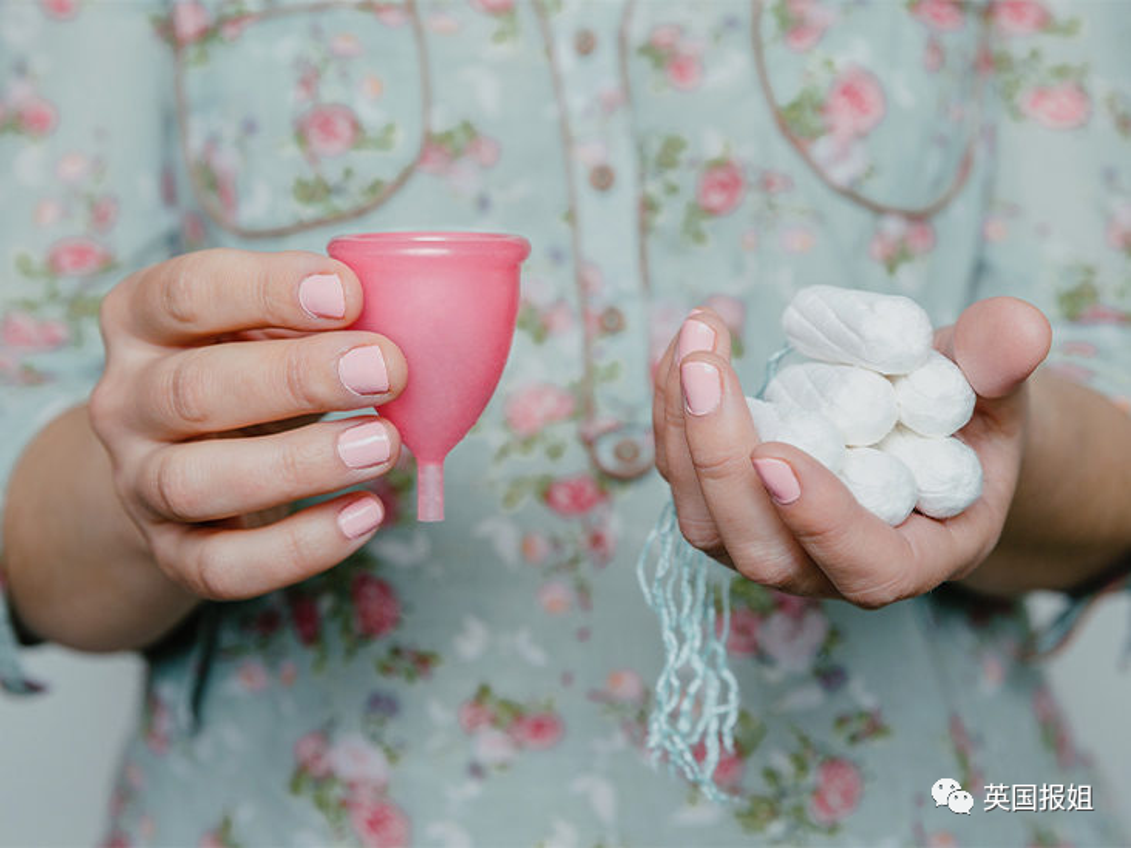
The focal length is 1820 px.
| straight-line distance the pink menstrual cup located at <439, 331> to the white tampon located at <858, 328> | 3.9in. |
| estimated width of the white tampon located at <858, 328> | 0.7in. |
| the pink menstrual cup breadth | 1.5in. |
| the pink menstrual cup length | 2.7in. |
